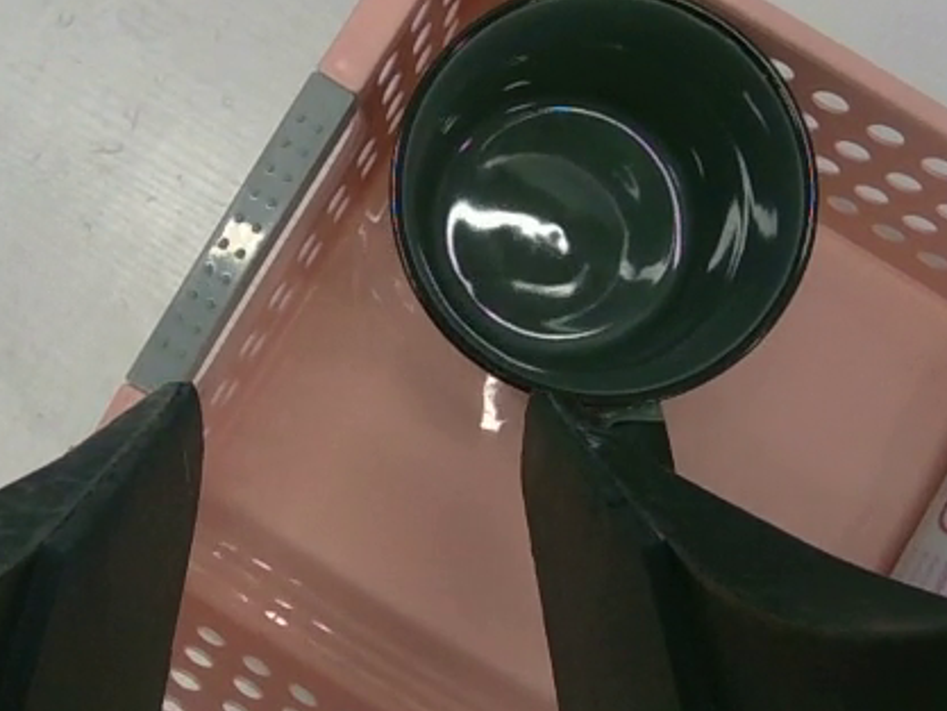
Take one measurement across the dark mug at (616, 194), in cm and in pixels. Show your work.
Physical size ~ 8.9 cm
Edge pixels: (395, 150), (812, 234)
Size in pixels = sqrt((812 - 395)**2 + (234 - 150)**2) = 425 px
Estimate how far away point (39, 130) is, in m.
0.300
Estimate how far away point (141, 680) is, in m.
0.111
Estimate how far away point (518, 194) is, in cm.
28.4
